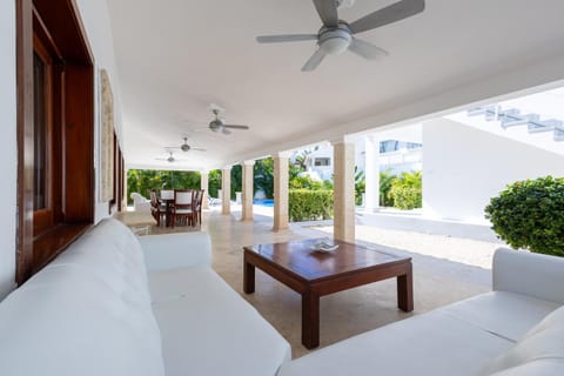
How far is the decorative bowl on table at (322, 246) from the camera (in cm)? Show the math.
Edge pixels: (311, 245), (337, 248)
Actual size ≈ 26.0 cm
Size in pixels = sqrt((337 - 311)^2 + (248 - 245)^2) = 26 px
Focal length ≈ 270 px
Distance from the camera = focal length * actual size / size in pixels = 270 * 26.0 / 26 = 270.0 cm
